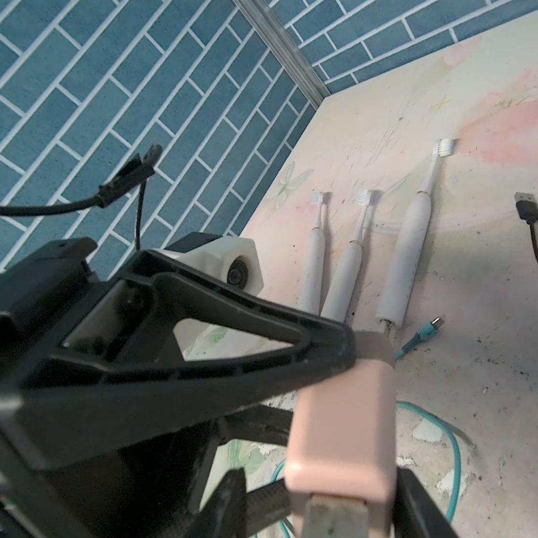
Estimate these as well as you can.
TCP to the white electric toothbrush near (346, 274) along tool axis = 11.1 in
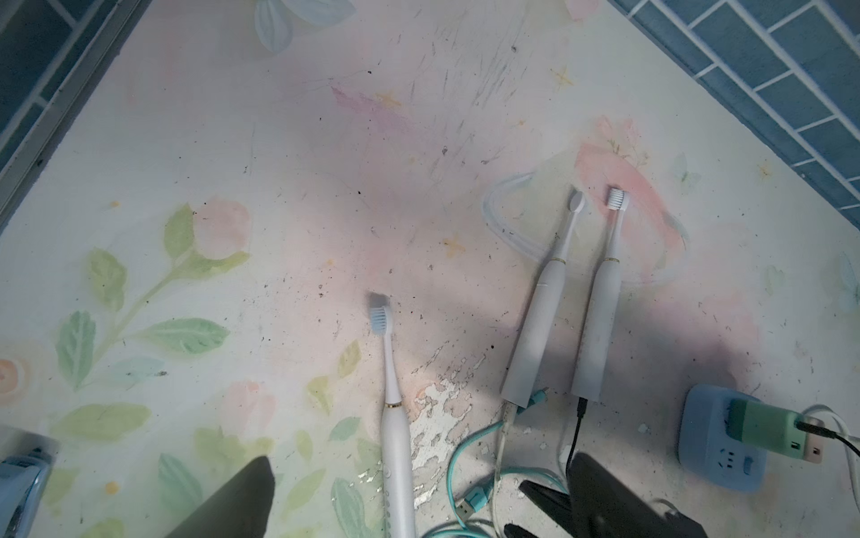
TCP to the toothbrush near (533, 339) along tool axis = 6.9 in
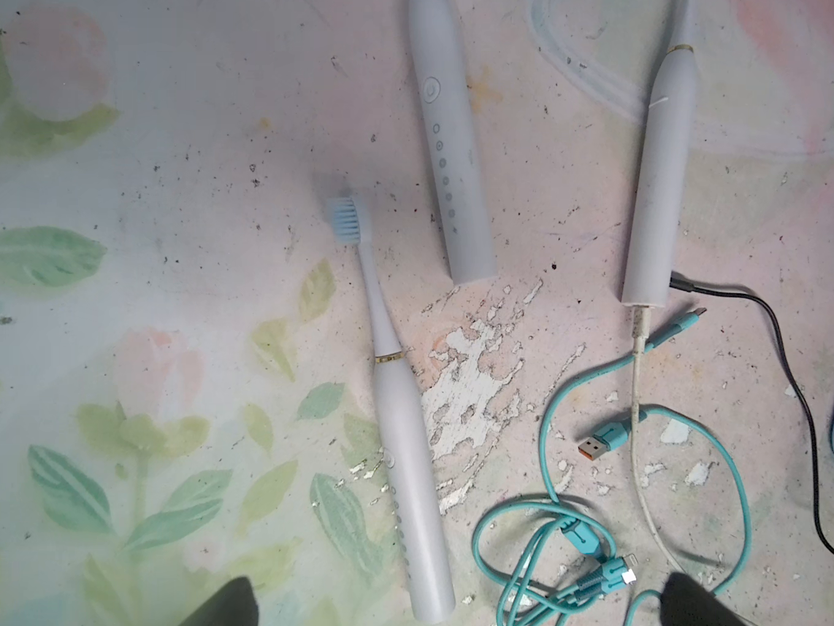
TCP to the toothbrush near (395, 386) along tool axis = 4.5 in
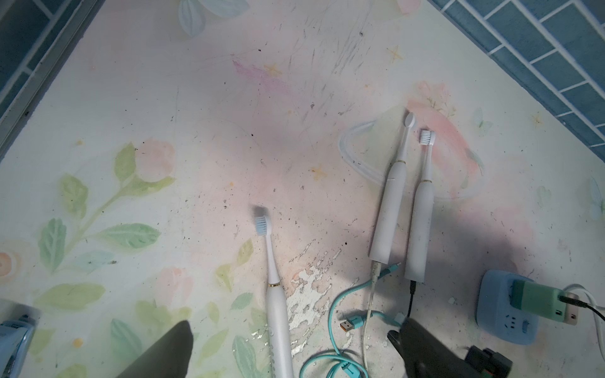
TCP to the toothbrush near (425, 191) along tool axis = 8.6 in
